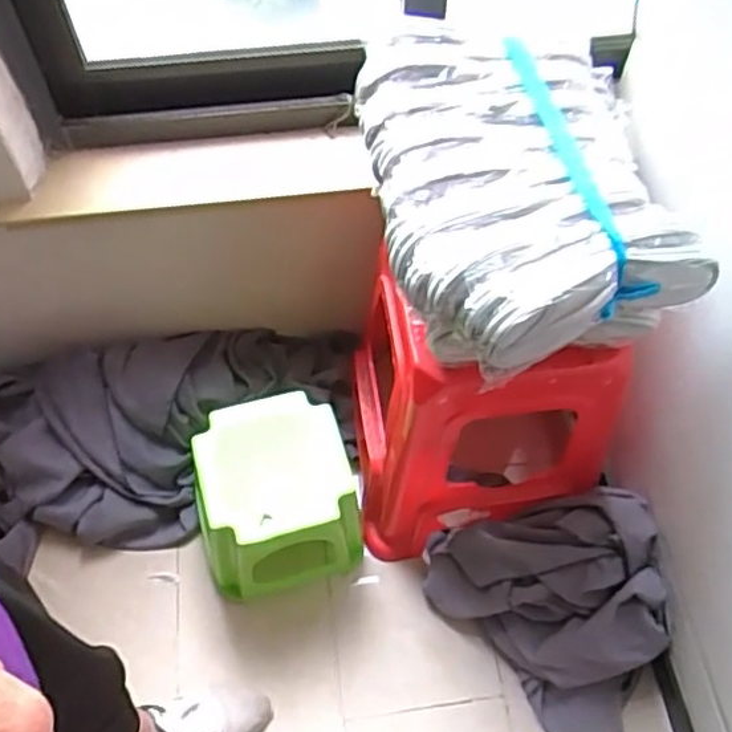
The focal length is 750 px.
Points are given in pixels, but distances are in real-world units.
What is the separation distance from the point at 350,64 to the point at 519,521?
2.423 feet

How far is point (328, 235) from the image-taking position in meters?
1.17

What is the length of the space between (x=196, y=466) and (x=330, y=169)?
1.601 ft

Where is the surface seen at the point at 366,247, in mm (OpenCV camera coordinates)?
(1, -188, 1181)

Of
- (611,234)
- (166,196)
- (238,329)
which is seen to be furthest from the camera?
(238,329)

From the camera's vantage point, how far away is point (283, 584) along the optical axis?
121.5 centimetres

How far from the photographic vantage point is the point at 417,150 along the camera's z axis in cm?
84.4

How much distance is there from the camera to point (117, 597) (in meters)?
1.29

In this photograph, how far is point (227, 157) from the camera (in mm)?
1121

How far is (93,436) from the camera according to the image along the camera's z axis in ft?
4.23

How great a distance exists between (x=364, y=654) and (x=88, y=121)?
0.93 m

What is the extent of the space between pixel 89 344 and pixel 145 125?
0.46m

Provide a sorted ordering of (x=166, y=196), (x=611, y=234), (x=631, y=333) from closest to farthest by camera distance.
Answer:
(x=611, y=234), (x=631, y=333), (x=166, y=196)

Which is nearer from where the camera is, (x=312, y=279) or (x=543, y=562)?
(x=543, y=562)

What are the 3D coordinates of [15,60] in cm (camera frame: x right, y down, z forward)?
(-47.2, -41.1, 100.4)

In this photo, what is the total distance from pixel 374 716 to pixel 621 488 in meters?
0.53

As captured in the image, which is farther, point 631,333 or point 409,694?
point 409,694

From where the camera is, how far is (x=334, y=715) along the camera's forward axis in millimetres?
1190

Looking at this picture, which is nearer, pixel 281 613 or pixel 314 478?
pixel 314 478

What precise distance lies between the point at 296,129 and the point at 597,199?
1.688ft

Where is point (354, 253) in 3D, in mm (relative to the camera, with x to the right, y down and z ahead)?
(-18, -180, 1202)

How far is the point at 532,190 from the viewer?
2.668 ft

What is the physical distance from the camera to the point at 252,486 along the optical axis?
111.6cm
